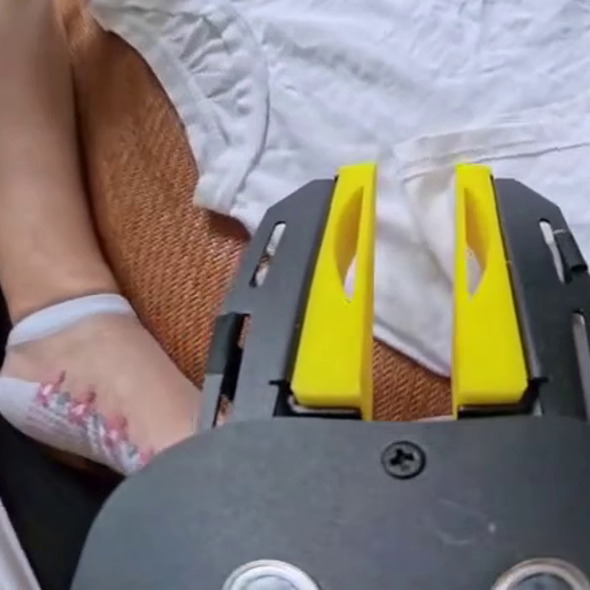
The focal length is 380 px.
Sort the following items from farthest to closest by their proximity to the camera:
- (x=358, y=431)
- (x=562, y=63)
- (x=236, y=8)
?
(x=236, y=8) → (x=562, y=63) → (x=358, y=431)

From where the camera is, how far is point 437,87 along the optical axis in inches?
7.05

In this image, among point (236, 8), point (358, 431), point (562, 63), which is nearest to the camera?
point (358, 431)

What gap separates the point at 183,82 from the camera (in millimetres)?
232

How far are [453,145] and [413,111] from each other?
1.22 inches

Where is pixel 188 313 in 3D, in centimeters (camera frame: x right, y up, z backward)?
(-6.3, -1.3, -22.9)

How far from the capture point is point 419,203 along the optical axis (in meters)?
0.182

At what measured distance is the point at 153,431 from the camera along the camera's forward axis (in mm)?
185

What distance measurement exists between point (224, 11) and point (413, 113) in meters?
0.163

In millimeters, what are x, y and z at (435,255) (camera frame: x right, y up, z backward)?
(70, 19, -182)

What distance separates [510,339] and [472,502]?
3.2cm

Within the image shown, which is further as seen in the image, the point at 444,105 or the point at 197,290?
the point at 197,290

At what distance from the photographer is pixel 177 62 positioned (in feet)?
0.768

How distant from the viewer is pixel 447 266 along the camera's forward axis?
17.9 centimetres

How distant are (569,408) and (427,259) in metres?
0.139

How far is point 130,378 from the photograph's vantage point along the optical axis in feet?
0.663

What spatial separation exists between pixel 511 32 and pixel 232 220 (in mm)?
209

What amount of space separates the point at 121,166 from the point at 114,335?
111 mm

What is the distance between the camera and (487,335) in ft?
0.217

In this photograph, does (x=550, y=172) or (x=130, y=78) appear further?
(x=130, y=78)

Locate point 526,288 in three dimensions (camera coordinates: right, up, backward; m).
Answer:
(0.047, -0.001, -0.069)

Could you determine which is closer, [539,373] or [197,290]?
[539,373]

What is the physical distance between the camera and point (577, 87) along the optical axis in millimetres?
150
